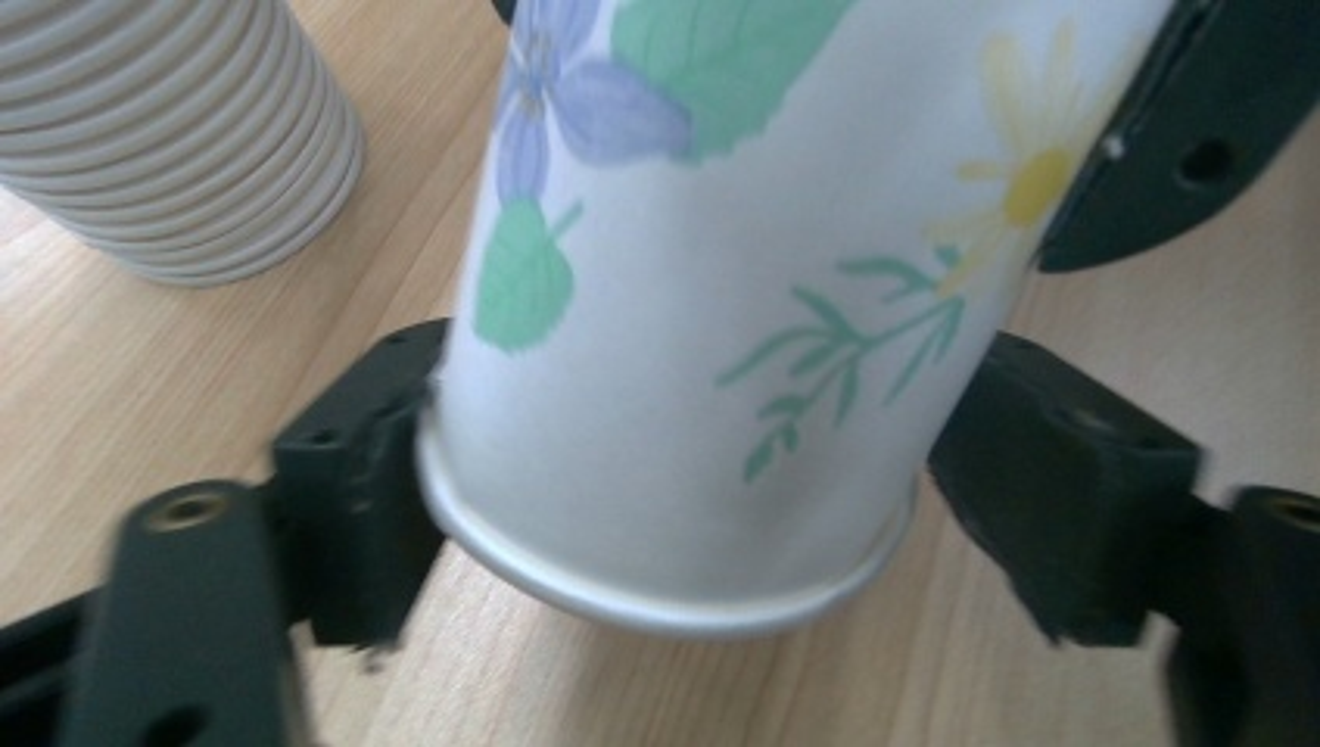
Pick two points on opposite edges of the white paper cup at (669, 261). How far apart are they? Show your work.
Physical size: about 4.5 cm
Endpoints: (479, 217), (991, 336)
Size in pixels = sqrt((991 - 479)^2 + (336 - 217)^2) = 526 px
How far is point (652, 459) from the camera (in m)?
0.06
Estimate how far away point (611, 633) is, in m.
0.13
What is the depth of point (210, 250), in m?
0.16
